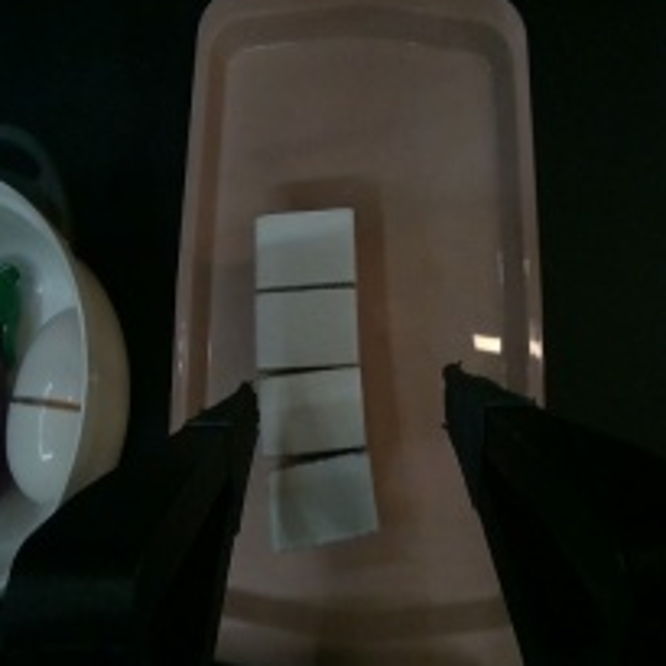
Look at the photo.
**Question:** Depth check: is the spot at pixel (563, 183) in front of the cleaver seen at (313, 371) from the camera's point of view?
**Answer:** no

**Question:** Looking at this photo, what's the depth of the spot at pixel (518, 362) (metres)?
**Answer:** 0.229 metres

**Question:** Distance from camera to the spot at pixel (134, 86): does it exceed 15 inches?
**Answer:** no

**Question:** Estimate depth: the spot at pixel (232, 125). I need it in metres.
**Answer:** 0.239 metres

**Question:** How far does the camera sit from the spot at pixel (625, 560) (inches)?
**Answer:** 2.8 inches

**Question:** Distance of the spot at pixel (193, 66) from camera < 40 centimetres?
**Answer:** yes

